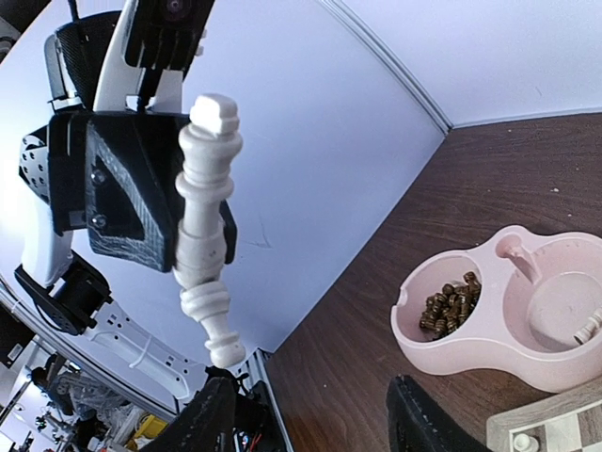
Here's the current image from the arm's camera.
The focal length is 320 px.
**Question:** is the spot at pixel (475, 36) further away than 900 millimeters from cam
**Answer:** No

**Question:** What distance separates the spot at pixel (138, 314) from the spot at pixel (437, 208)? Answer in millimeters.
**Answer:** 661 millimeters

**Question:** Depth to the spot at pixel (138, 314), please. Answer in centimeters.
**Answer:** 62.6 centimeters

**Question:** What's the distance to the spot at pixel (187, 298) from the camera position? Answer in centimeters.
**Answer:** 9.4 centimeters

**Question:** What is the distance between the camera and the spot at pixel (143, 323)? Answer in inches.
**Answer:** 24.9 inches

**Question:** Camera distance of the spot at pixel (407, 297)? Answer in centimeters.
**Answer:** 40.7 centimeters

